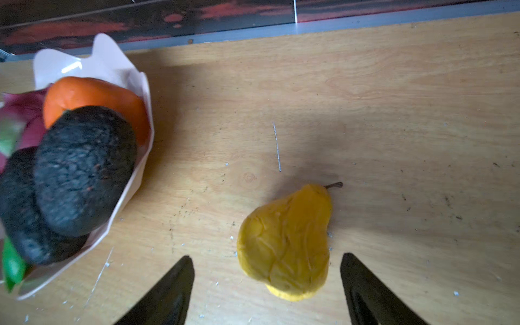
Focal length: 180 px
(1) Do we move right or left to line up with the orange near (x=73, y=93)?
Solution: left
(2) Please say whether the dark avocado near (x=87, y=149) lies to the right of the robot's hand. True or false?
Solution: false
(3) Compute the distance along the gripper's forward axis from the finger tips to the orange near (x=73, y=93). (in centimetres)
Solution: 8.7
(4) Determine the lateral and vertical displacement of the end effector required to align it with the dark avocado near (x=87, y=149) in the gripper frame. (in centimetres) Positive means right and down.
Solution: -11.4, -4.1
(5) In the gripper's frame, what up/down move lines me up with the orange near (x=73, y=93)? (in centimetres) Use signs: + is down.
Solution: -6.9
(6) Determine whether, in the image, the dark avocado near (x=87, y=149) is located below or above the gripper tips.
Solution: above
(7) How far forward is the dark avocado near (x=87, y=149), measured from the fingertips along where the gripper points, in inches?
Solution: 1.8
